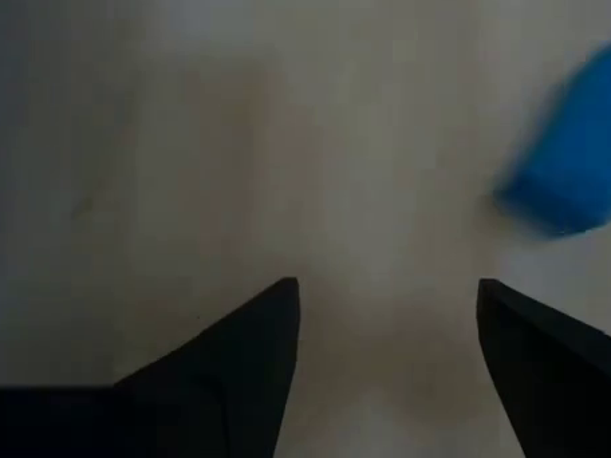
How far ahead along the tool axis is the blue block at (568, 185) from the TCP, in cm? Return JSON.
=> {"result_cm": 3.6}
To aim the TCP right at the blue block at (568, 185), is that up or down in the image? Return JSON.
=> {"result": "up"}
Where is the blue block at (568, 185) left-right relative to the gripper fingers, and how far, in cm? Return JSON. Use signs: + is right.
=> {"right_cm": 5.8}
